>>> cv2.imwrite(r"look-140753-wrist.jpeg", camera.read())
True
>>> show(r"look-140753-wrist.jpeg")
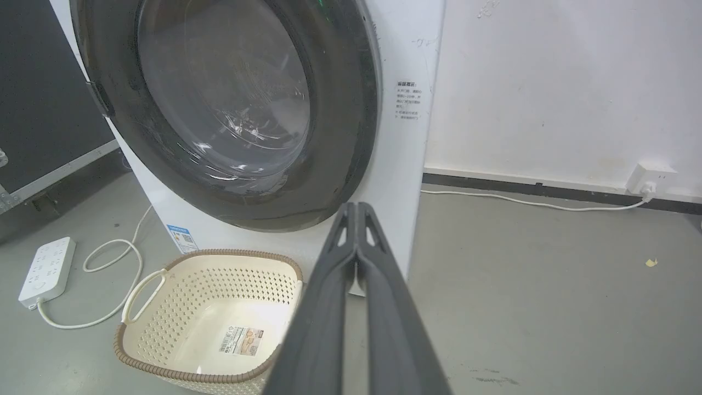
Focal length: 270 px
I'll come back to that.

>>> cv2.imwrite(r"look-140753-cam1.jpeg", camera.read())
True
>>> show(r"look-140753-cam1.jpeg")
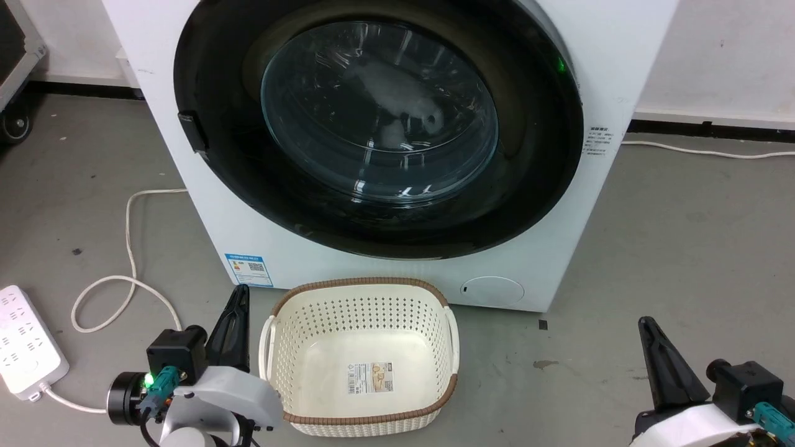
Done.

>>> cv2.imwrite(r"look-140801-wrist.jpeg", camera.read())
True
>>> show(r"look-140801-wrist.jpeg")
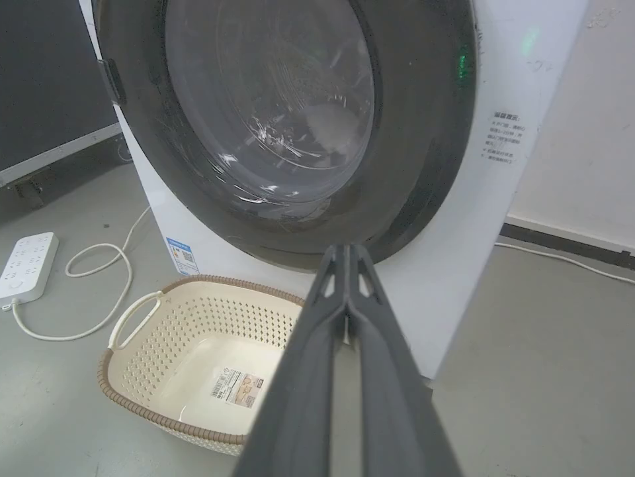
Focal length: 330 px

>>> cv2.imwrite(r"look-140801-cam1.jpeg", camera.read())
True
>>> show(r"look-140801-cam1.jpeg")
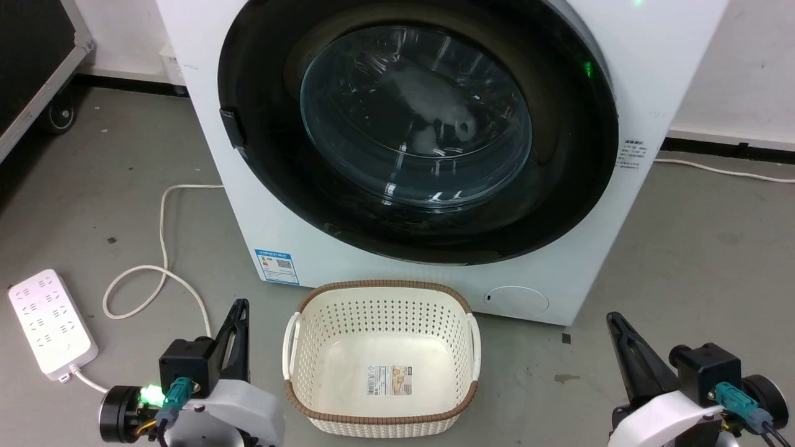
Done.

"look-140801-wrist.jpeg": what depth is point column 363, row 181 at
13.8 inches
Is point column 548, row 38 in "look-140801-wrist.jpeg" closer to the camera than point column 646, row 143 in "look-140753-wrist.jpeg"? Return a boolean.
true
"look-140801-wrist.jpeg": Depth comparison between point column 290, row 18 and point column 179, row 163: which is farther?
point column 179, row 163
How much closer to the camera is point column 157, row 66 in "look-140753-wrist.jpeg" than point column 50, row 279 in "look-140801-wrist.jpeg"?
15.8 inches
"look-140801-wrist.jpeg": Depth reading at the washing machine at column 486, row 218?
13.5 inches
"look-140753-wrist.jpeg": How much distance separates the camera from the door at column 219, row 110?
18.7 inches
